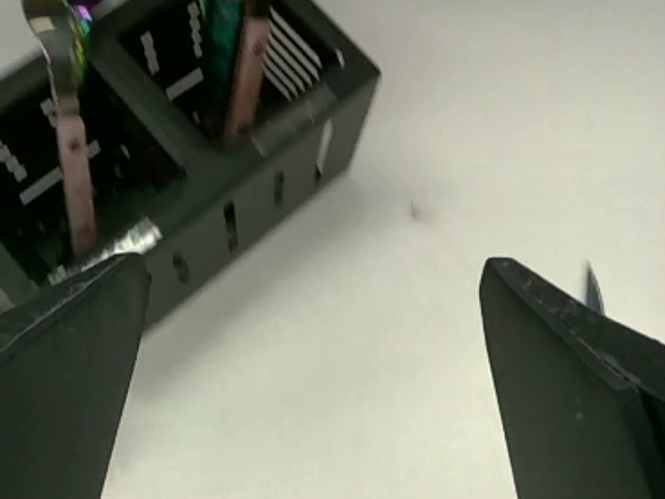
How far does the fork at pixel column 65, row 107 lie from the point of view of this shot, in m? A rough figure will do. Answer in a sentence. In camera coordinates, the fork at pixel column 65, row 107 has a depth of 0.30 meters.
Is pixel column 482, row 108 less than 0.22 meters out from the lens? No.
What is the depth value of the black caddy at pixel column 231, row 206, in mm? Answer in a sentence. The black caddy at pixel column 231, row 206 sits 325 millimeters from the camera.
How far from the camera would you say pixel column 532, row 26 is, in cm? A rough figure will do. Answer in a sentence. Along the camera's viewing axis, pixel column 532, row 26 is 49 centimeters out.
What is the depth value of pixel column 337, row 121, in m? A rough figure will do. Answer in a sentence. Pixel column 337, row 121 appears at a camera distance of 0.33 meters.
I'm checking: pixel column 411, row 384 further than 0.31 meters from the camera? Yes.
